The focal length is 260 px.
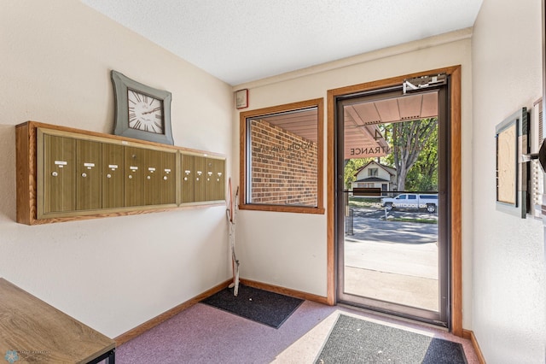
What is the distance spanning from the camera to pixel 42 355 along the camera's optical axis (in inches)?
30.5

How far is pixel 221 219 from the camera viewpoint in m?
3.12

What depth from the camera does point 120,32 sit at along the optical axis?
2.06 metres

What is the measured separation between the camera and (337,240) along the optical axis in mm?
2723

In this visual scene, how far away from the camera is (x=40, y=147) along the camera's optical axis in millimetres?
1449

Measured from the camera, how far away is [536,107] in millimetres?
1066

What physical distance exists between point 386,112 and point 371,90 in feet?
0.87

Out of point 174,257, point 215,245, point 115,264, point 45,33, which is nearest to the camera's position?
point 45,33

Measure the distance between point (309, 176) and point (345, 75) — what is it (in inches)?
44.5

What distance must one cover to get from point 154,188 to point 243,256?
1552 mm

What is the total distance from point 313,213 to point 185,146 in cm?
151

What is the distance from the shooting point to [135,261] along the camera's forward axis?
2160 millimetres

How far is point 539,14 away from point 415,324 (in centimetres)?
236

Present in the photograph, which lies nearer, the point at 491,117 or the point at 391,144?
the point at 491,117

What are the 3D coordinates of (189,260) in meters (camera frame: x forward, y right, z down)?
(2.68, -0.86, 0.81)

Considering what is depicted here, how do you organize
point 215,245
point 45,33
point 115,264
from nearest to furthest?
point 45,33 → point 115,264 → point 215,245

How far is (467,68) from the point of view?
2.15m

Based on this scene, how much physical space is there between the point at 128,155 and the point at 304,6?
5.50 ft

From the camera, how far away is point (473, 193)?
2123 millimetres

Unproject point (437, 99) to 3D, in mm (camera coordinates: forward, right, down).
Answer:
(2348, 1491, -747)

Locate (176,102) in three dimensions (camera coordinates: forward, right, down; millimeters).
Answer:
(2531, -948, -781)

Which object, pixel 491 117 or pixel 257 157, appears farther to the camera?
pixel 257 157

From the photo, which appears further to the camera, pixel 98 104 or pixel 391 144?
pixel 391 144
